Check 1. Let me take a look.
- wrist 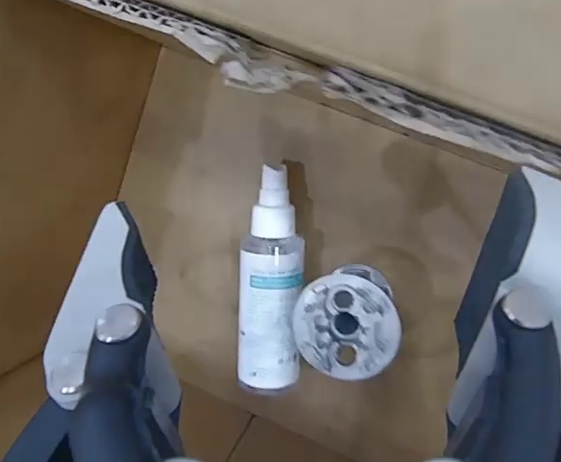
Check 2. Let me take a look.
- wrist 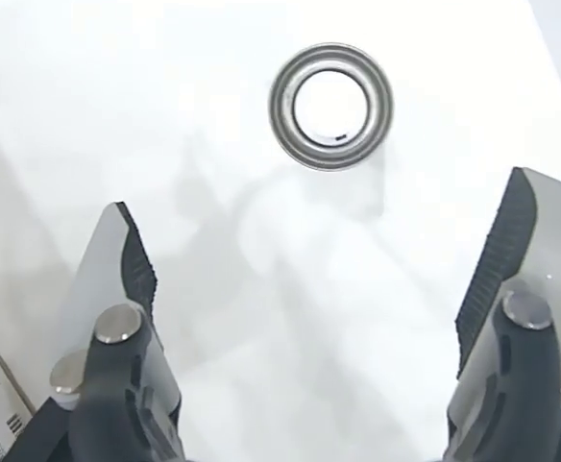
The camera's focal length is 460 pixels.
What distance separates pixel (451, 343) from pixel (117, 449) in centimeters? About 24.7 cm
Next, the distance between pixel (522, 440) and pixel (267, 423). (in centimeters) About 26.7 cm
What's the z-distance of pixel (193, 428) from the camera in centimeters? About 31.8 cm
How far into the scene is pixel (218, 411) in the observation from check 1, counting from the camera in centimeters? About 34.0 cm
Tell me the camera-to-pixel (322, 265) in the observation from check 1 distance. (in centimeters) About 31.0 cm
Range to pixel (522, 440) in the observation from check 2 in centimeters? About 6.3 cm
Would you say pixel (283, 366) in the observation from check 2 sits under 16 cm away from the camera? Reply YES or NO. NO
